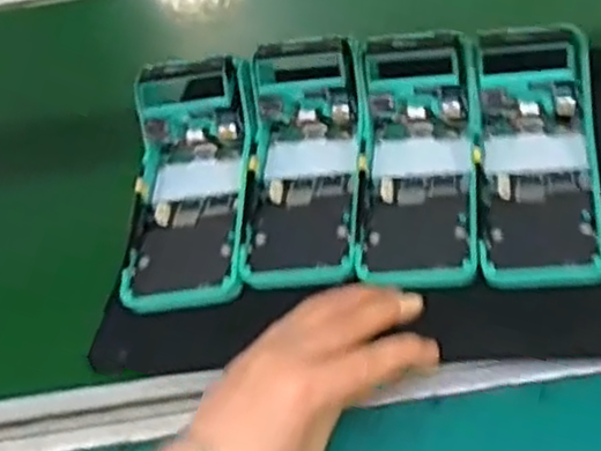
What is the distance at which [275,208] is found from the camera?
53.4 cm

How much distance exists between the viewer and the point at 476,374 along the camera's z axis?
453mm

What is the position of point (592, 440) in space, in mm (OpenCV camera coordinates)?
(158, 113, 428)

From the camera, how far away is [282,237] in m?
0.524

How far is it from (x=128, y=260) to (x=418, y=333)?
0.195 meters

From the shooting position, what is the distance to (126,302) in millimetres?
523

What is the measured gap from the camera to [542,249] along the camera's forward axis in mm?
463

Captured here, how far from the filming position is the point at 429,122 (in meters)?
0.544

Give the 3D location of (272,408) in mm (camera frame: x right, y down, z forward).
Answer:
(-10, 88, 421)

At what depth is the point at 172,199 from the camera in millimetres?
573

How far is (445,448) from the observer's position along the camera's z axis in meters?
0.443

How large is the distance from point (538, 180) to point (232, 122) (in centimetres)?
21.5

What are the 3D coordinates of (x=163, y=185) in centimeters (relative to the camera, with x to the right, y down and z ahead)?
(-9.0, -3.1, 58.3)

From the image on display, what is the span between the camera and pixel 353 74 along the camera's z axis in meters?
0.544

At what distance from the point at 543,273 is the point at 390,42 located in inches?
7.43
